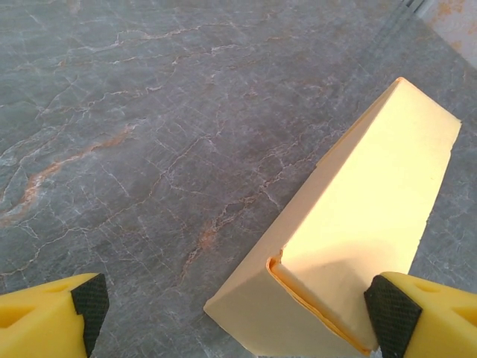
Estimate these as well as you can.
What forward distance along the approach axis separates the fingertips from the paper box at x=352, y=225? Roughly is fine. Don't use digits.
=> two centimetres
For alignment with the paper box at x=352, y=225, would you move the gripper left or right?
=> right
